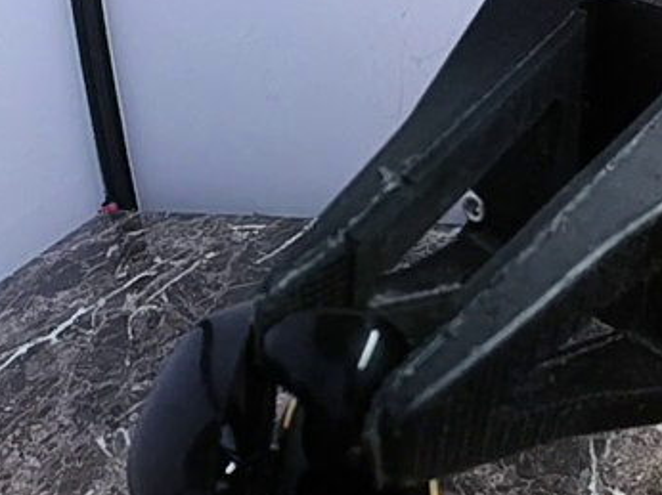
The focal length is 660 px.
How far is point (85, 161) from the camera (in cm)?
81.9
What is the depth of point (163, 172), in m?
0.863
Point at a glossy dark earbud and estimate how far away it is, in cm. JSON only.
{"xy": [198, 457], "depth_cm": 7.0}
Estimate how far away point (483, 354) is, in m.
0.068
